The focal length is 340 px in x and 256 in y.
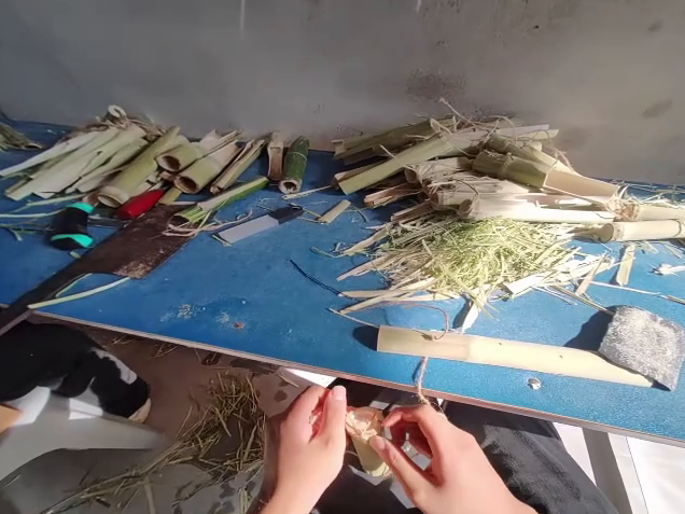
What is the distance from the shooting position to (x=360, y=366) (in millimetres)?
295

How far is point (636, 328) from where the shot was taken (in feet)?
1.025

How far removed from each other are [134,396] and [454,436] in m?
1.076

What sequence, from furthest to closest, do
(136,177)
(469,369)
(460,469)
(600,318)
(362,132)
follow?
(362,132) > (136,177) > (600,318) > (469,369) > (460,469)

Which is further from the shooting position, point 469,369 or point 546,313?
point 546,313

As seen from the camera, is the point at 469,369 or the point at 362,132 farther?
the point at 362,132

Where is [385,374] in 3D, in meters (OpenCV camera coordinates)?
(0.039, 0.139, 0.286)

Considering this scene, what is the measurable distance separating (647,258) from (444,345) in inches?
13.89

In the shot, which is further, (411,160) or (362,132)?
(362,132)

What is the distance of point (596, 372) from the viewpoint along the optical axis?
0.272m

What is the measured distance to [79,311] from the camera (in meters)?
0.368

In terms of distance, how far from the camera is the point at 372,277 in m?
0.398

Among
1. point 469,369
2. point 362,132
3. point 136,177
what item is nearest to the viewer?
point 469,369

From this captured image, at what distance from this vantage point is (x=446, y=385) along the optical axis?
0.272m

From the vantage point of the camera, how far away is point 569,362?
0.278m

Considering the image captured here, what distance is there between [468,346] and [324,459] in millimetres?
179

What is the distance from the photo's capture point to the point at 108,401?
2.936 ft

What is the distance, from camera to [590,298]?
36.6 cm

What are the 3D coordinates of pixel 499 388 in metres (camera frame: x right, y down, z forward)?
(0.139, 0.152, 0.271)

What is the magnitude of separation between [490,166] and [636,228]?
0.226m

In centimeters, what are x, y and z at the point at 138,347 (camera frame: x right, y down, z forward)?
(-76.0, 45.3, 128.2)

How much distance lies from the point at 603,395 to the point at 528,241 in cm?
26.1

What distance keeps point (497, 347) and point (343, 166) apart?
0.539 metres
